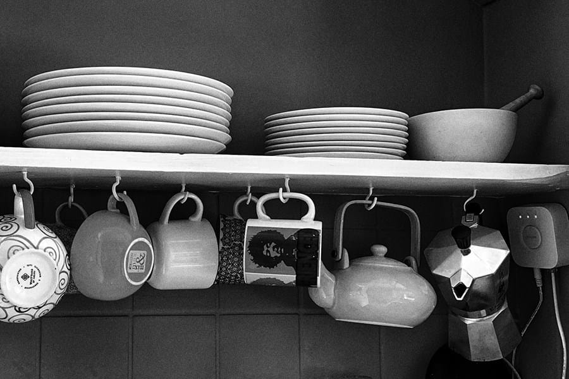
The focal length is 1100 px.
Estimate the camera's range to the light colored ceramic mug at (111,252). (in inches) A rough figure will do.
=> roughly 54 inches
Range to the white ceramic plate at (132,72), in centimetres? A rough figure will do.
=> roughly 132 centimetres
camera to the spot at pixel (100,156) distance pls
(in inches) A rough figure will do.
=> roughly 51 inches
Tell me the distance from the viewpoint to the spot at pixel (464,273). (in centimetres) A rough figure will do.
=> roughly 151 centimetres
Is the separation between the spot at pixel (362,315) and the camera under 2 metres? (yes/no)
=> yes
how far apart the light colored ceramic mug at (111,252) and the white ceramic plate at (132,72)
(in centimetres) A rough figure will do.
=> roughly 23 centimetres
